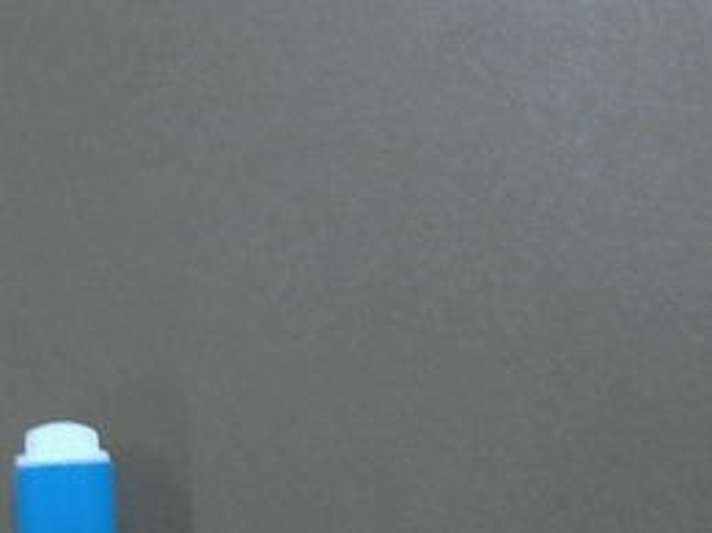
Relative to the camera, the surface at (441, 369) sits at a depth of 0.213 m.
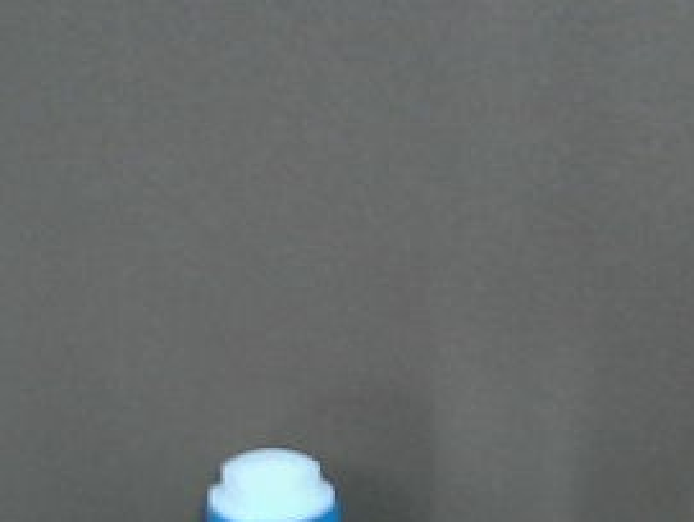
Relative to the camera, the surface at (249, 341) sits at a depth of 0.147 m.
